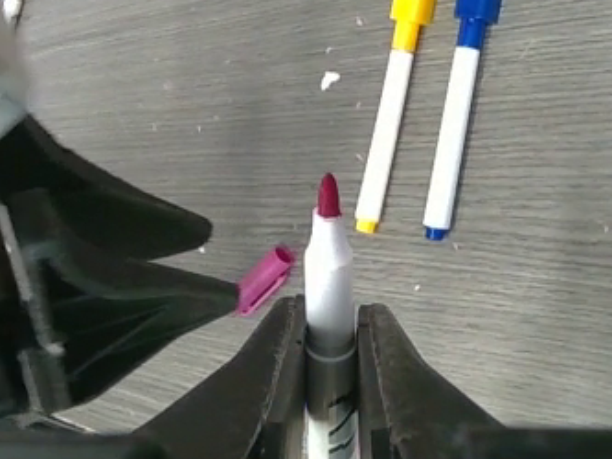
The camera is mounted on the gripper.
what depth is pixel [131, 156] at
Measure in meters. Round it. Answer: Estimated at 0.40 meters.
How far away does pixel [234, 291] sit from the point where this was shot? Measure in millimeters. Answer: It's roughly 296 millimeters from the lens.
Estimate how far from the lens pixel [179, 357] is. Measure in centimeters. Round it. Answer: 37 centimeters, roughly.
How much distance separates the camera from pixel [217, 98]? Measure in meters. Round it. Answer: It's roughly 0.35 meters from the lens.
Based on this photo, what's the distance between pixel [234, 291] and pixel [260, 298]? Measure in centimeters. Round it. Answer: My estimate is 3 centimeters.
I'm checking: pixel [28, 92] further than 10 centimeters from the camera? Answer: yes
